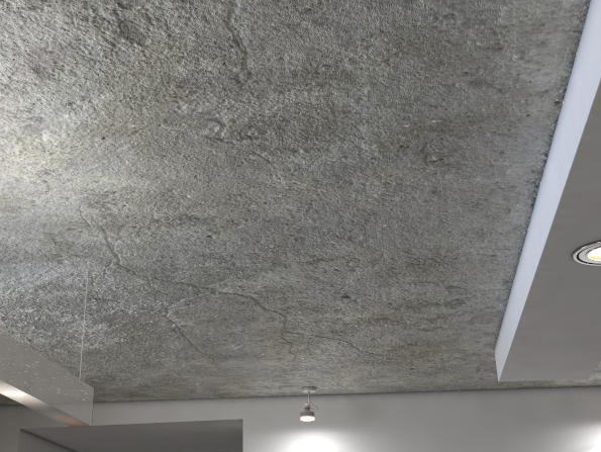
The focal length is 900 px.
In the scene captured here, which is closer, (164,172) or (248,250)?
(164,172)

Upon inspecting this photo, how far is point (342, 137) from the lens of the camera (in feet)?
6.96

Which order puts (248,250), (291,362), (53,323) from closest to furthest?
(248,250) < (53,323) < (291,362)

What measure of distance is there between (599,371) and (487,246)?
6.42ft

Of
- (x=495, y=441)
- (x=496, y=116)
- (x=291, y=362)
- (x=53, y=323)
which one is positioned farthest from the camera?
(x=495, y=441)

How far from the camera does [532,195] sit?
2.48m

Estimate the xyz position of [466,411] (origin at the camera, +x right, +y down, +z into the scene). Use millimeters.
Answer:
(852, 955, 4825)

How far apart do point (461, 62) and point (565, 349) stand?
1.95 meters

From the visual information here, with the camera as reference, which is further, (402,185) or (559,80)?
(402,185)

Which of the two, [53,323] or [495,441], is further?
[495,441]

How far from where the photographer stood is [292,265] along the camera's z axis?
2.96m

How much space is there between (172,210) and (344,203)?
0.48 metres

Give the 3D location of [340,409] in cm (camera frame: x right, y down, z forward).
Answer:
(21, 97, 490)

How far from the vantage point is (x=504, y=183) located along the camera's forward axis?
2398 mm

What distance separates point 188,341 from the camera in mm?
3853

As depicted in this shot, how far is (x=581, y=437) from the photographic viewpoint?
472cm

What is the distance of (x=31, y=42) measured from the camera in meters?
1.70

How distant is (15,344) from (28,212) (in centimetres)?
46

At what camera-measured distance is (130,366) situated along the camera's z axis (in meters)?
4.27

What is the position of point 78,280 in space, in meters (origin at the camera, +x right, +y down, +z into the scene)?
(-0.77, 0.19, 3.06)

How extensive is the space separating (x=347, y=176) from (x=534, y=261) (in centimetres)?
66

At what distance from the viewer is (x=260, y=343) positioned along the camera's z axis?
3.90 metres

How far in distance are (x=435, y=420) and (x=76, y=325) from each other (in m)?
2.12
